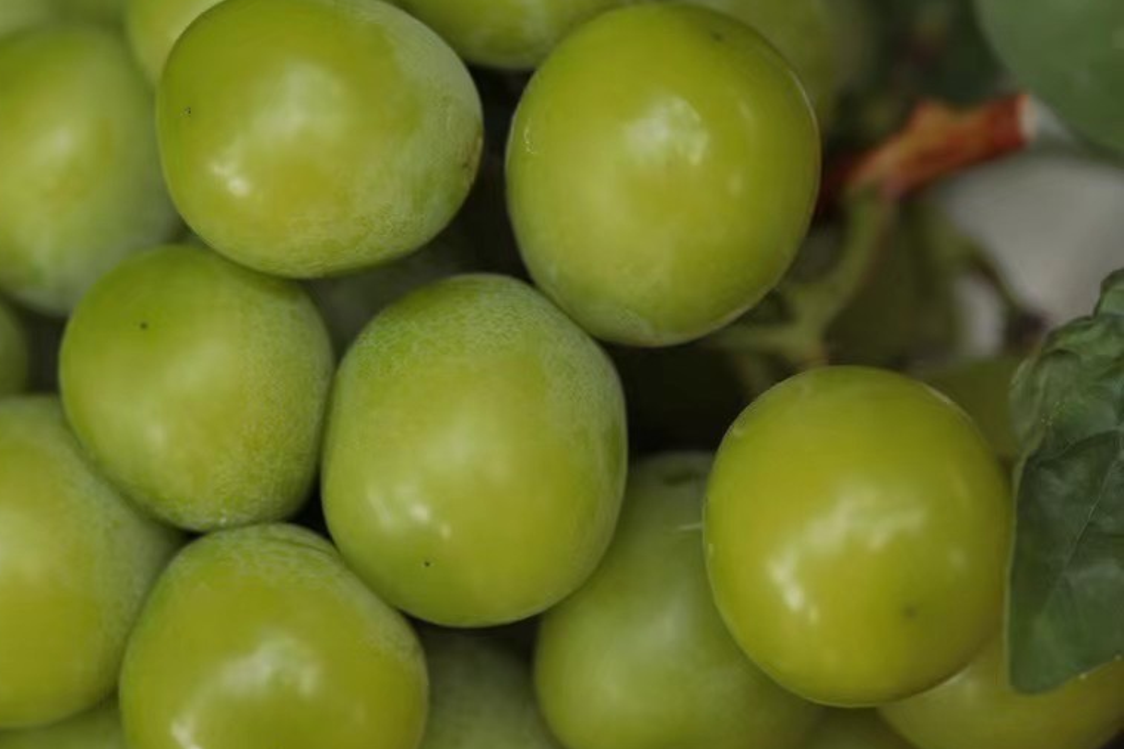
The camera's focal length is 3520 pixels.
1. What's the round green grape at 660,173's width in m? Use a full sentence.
For the round green grape at 660,173, the width is 0.023m.
